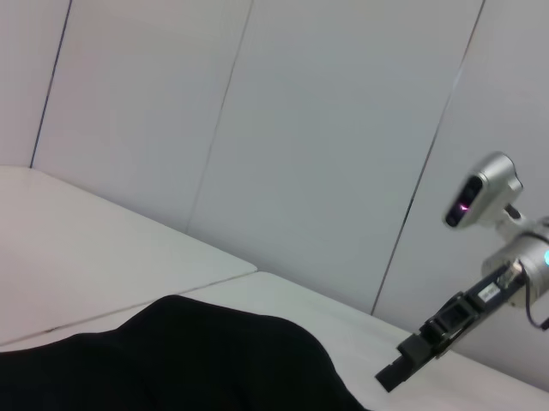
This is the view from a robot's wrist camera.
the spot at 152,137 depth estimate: 101 cm
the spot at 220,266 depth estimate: 86 cm
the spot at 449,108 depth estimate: 81 cm
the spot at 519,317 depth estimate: 79 cm
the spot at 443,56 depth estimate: 81 cm
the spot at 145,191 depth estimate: 102 cm
